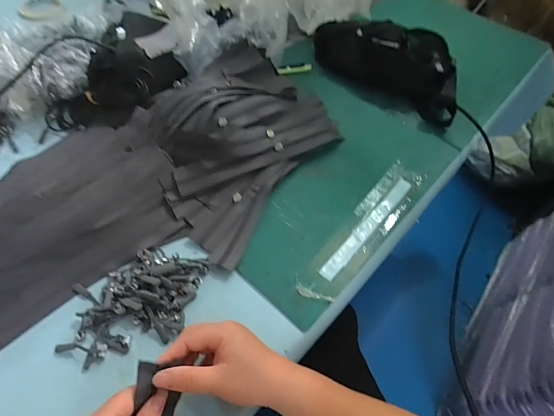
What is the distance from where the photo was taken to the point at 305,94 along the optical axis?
60.2 centimetres

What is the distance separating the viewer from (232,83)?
1.811 ft

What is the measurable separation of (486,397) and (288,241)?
0.752 m

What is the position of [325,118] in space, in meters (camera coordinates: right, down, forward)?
(0.084, -0.155, 0.590)

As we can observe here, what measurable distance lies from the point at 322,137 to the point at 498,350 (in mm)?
794

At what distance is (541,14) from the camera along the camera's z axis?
1218 millimetres

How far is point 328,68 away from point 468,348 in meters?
0.927

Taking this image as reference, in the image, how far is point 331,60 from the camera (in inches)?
26.55

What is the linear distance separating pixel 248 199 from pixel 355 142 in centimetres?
22.6

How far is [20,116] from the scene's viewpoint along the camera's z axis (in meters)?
0.537

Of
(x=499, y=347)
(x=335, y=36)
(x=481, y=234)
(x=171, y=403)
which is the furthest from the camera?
(x=481, y=234)

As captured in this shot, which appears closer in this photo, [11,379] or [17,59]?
[11,379]

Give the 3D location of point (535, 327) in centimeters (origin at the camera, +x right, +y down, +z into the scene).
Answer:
(62.1, 28.8, 81.2)

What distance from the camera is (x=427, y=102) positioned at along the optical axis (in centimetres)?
61.0

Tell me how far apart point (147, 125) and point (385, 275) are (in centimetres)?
105.9

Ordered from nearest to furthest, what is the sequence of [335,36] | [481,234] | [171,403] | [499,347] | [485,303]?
1. [171,403]
2. [335,36]
3. [499,347]
4. [485,303]
5. [481,234]

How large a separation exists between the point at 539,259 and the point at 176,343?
1.106 m

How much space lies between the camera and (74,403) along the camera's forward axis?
346mm

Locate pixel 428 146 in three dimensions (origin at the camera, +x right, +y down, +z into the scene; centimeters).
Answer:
(25.9, -10.4, 57.9)

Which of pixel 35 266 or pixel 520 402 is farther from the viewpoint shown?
pixel 520 402

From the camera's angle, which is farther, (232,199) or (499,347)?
(499,347)

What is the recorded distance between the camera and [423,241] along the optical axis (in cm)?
130.3

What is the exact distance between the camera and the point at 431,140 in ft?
1.931
